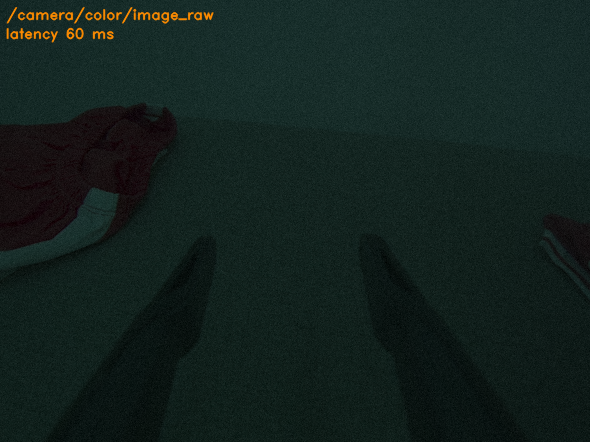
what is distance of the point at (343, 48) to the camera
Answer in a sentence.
I'd estimate 55.5 cm.
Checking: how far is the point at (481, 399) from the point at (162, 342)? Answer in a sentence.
That's roughly 6.3 cm.
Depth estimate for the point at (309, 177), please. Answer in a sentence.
I'd say 32.4 cm.
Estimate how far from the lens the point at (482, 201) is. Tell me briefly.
Close to 30.9 cm.
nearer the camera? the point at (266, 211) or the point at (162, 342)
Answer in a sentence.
It's the point at (162, 342).
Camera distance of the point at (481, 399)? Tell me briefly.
6.2 cm from the camera.
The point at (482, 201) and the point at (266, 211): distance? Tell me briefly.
Looks like 18.7 cm.
